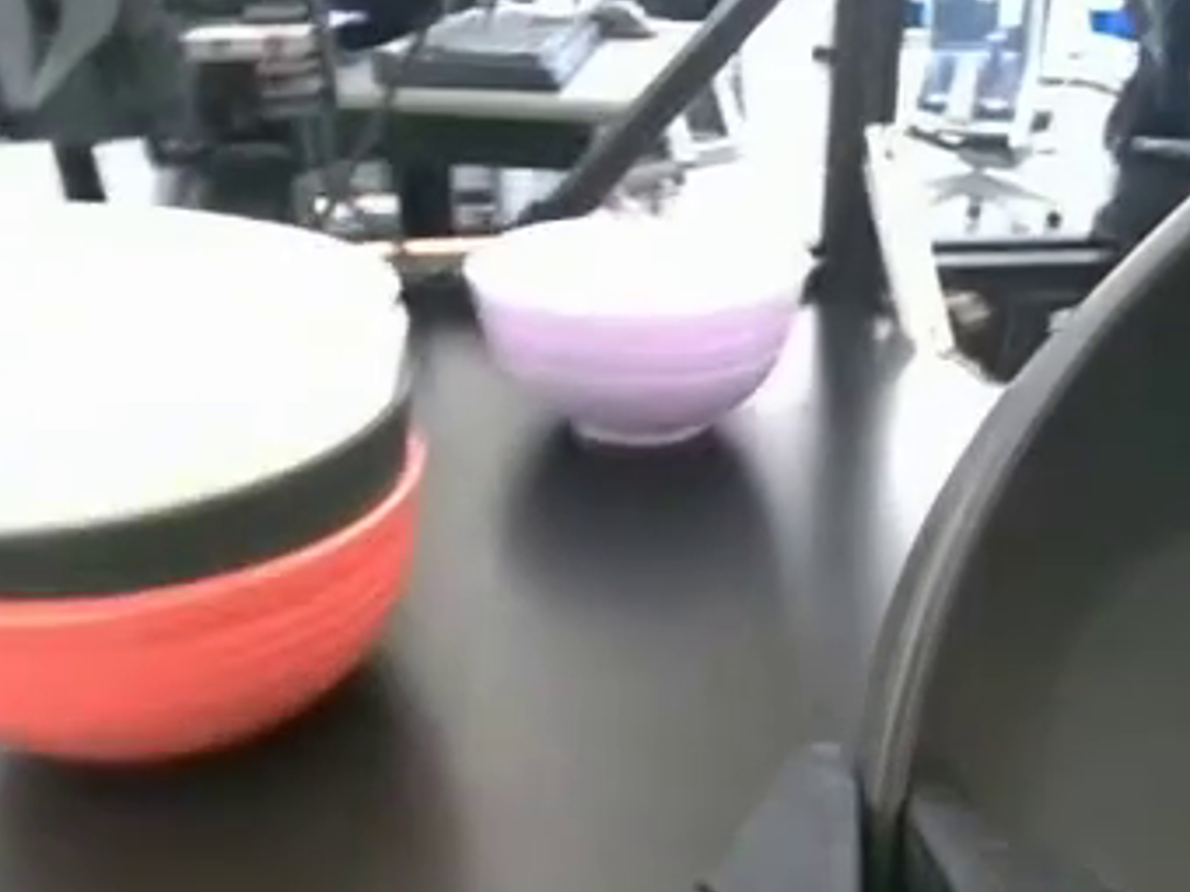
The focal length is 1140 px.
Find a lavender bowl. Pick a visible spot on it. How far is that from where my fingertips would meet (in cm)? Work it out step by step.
Where the fingertips would meet: at (870, 807), depth ≈ 11.0 cm
Lavender bowl: at (628, 372), depth ≈ 45.9 cm
Ahead = object depth - fingertip depth = 45.9 - 11.0 = 34.9 cm
Right of the fingertips ≈ -6.5 cm
Down from the fingertips ≈ -11.5 cm
Total distance = √(ahead² + right² + down²) = √(34.9² + (-6.5)² + (-11.5)²) = 37.3 cm
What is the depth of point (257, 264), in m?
0.334
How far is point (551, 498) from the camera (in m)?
0.495
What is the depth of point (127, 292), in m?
0.323
